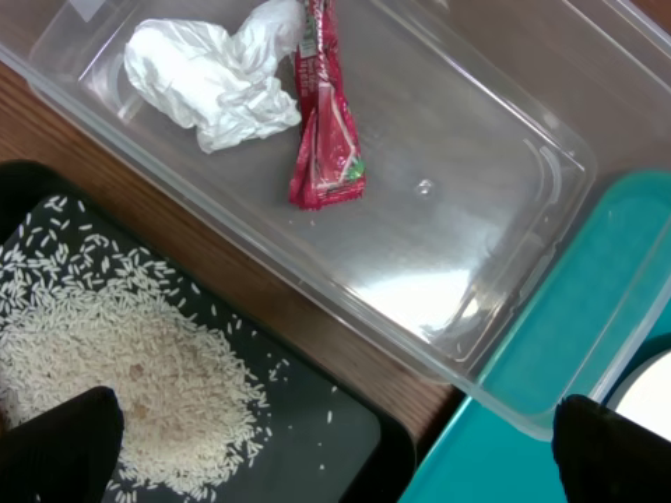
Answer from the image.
**If I'm looking through this camera, how far away is the surface at x=235, y=284? Give it in centimetres. Use a full sentence.**
The depth of the surface at x=235, y=284 is 27.7 centimetres.

**Estimate depth: the surface at x=600, y=412. Give it in centimetres. Use a full sentence.**
The surface at x=600, y=412 has a depth from the camera of 8.1 centimetres.

**Determine the distance from the surface at x=600, y=412 to the surface at x=594, y=92. Give it in centimetres. Use a full sentence.**
A straight line from the surface at x=600, y=412 to the surface at x=594, y=92 would be 22.9 centimetres long.

**Distance of the surface at x=162, y=383 relative to the surface at x=235, y=284? Give it in centimetres. Use a full sentence.**
The straight-line distance between the surface at x=235, y=284 and the surface at x=162, y=383 is 7.0 centimetres.

